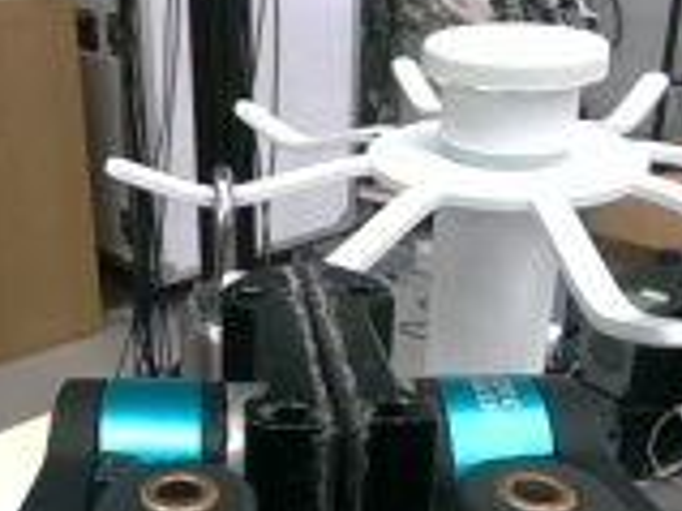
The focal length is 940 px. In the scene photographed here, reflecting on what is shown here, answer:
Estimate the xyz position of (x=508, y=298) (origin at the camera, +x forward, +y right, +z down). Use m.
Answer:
(0.146, 0.025, 0.007)

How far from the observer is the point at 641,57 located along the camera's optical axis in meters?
3.58

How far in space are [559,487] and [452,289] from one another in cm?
7.6

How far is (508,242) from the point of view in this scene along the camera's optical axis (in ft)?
0.46

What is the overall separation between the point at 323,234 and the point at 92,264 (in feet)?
2.92

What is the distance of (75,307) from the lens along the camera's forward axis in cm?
240.8

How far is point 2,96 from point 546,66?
218.7cm

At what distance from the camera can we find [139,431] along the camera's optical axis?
8.2 cm

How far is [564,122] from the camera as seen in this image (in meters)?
0.14

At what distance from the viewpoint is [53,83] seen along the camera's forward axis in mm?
2209

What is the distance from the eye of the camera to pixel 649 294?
6.152 ft

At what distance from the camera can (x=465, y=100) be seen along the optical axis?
132 mm

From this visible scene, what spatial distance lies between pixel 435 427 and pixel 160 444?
0.079ft

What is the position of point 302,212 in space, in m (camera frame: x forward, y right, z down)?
(2.978, -0.131, -0.133)

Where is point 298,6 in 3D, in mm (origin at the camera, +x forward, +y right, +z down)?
(2676, -130, -698)

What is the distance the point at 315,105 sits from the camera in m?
2.83

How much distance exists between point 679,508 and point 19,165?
63.56 inches
